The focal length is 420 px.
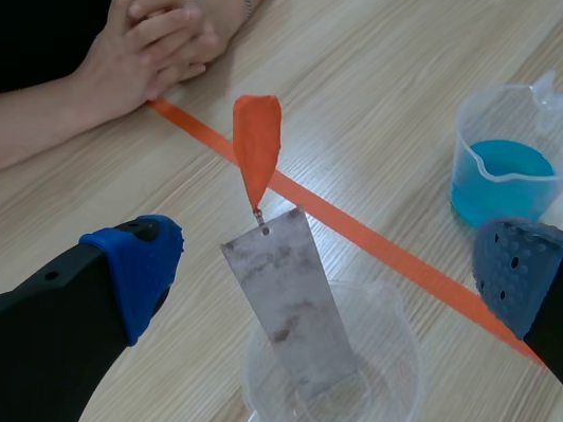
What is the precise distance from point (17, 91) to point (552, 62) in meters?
0.579

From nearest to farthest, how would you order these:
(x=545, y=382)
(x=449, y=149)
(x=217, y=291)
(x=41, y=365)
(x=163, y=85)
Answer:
1. (x=41, y=365)
2. (x=545, y=382)
3. (x=217, y=291)
4. (x=449, y=149)
5. (x=163, y=85)

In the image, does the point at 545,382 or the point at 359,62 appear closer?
the point at 545,382

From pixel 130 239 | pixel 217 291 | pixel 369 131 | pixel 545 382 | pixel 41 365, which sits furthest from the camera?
pixel 369 131

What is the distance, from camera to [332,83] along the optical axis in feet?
1.531

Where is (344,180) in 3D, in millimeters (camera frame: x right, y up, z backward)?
(59, 29, -388)

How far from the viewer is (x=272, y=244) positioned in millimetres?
203

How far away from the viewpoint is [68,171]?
0.448m

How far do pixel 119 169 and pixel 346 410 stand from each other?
322 millimetres

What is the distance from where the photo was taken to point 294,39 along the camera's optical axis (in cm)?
52.3

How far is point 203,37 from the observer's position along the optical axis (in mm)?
455

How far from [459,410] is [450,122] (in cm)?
26.8

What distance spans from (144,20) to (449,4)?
371 mm

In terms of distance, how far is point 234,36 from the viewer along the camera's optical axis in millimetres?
543

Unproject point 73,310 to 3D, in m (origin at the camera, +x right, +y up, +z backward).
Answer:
(-0.040, -0.019, -0.080)

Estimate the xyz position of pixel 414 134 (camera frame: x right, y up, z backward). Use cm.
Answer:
(13.1, 7.5, -40.7)

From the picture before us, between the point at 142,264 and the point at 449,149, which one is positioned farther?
the point at 449,149

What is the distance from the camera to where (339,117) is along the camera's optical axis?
434 millimetres

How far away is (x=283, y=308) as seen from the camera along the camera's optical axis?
0.749ft

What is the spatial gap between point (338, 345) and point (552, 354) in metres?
0.183

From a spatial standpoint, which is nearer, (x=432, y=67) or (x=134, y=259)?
(x=134, y=259)

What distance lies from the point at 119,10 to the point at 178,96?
4.32 inches

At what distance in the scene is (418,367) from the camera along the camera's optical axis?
7.96 inches
